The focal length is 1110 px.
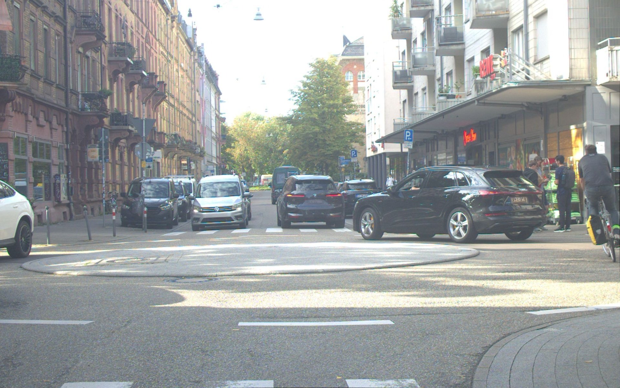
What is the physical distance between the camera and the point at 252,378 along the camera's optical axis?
819cm

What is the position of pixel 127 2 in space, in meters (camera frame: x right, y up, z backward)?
(-9.93, 10.23, -60.90)

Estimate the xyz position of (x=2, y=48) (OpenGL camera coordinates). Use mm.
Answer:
(-9524, 4368, -34483)

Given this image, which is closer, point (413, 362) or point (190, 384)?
point (190, 384)

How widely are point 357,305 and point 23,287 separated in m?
5.19

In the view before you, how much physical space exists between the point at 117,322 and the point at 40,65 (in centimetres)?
2823

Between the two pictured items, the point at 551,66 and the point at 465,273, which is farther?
the point at 551,66

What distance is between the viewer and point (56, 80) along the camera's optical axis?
1617 inches

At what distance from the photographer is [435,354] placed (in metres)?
9.11

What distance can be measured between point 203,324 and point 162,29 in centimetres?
7007

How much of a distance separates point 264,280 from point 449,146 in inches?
1548

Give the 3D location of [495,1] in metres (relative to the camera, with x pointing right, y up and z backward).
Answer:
(6.21, 6.19, -36.62)

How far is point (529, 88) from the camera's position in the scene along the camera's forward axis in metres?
28.1

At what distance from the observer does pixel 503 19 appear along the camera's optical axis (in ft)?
115

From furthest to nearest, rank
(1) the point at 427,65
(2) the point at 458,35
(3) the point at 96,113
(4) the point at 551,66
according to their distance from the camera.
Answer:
(1) the point at 427,65
(3) the point at 96,113
(2) the point at 458,35
(4) the point at 551,66

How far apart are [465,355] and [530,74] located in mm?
22475

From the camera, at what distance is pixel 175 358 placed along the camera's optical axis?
8.97 m

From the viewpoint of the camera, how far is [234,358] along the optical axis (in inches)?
355

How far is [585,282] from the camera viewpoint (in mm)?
14326

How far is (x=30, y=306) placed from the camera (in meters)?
12.8

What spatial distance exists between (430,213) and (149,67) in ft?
141

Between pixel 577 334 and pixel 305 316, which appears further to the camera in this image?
pixel 305 316

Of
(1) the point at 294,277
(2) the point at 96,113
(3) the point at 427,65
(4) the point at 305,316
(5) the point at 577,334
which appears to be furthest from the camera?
(3) the point at 427,65
